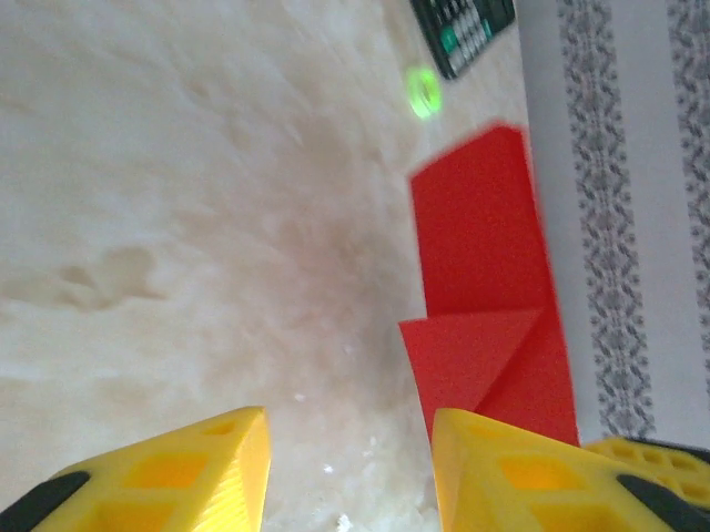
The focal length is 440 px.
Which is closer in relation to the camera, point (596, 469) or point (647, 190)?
point (596, 469)

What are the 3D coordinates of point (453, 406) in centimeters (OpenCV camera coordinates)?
(6.2, 8.1, 25.8)

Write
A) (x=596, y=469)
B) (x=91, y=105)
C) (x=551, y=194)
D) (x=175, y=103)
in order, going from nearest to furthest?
(x=596, y=469) → (x=91, y=105) → (x=175, y=103) → (x=551, y=194)

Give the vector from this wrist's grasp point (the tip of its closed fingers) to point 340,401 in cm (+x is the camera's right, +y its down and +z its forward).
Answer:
(-0.6, 5.5, 20.1)

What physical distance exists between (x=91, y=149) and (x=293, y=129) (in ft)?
0.413

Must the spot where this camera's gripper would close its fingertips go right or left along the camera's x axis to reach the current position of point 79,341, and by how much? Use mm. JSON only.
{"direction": "left", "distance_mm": 113}

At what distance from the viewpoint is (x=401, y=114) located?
378 millimetres

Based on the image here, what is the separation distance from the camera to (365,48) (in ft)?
1.139

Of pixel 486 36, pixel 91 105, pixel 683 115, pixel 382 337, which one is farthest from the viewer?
pixel 683 115

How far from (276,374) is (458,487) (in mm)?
193

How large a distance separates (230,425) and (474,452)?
44mm

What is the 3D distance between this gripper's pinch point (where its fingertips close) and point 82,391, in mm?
142

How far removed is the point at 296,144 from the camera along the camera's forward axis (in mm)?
283

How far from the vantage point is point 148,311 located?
203 mm

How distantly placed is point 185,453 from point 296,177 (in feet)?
0.750

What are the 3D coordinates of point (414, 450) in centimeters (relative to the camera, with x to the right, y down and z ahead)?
(5.4, 14.8, 35.5)

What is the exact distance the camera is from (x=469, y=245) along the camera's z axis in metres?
0.249

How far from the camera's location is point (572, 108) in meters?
0.667

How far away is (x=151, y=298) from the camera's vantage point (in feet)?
0.673

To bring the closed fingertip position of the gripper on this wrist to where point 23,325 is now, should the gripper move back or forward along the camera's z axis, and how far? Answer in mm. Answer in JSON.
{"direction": "forward", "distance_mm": 73}

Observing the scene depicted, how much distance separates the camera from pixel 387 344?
13.34 inches

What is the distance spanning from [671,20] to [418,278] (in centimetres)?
54.8

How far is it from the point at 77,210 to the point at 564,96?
71.0cm

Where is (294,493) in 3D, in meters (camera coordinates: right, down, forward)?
(-0.032, 0.134, 0.259)

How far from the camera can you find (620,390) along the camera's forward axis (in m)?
0.637

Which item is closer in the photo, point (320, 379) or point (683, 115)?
point (320, 379)

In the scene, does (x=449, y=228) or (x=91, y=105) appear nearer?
(x=91, y=105)
